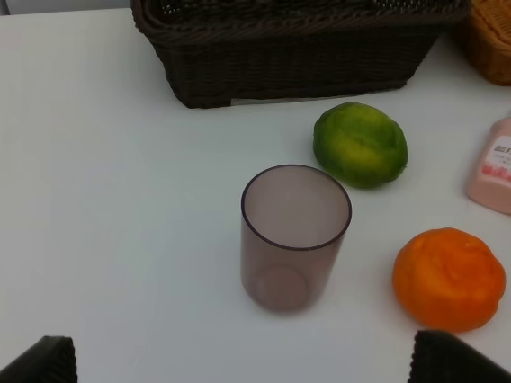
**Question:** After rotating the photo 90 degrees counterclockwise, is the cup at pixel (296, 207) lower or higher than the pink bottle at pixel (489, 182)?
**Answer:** lower

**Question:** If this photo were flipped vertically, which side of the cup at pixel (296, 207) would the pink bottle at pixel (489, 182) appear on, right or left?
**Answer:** right

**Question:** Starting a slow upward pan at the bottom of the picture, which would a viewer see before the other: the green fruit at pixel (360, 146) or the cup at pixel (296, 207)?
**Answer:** the cup

